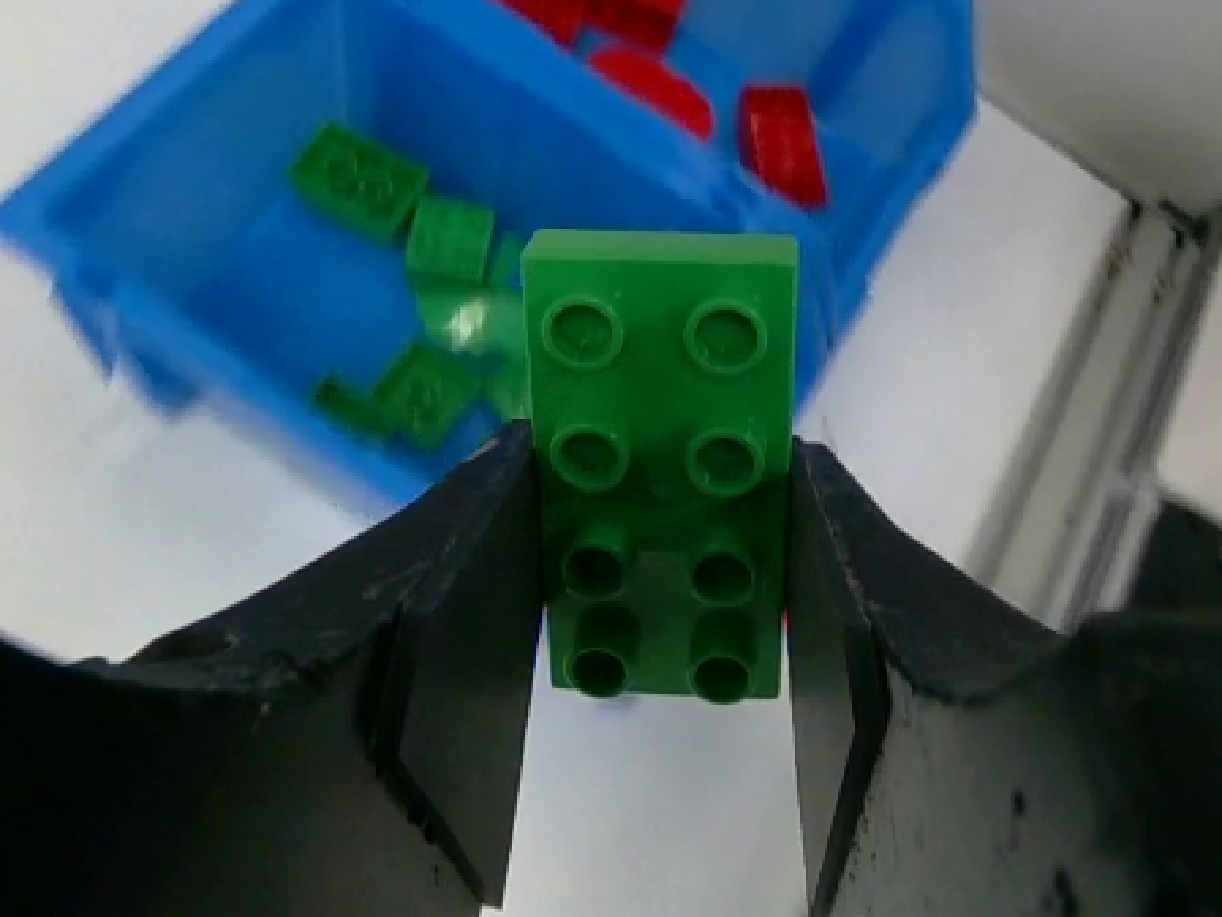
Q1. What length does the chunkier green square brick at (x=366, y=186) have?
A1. 5.0cm

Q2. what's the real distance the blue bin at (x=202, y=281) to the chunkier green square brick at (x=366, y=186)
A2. 7.3cm

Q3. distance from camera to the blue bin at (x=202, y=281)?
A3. 41.4cm

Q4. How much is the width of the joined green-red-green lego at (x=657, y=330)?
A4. 2.9cm

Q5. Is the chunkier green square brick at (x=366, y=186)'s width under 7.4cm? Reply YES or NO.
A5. YES

